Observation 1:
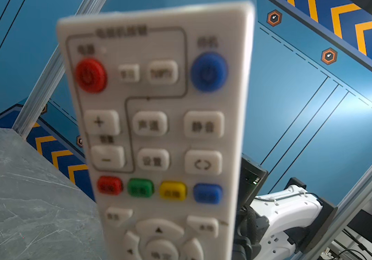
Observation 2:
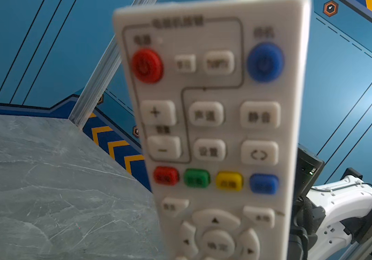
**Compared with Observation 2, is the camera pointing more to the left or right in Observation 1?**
Right

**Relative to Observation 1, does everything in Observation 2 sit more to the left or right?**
Right

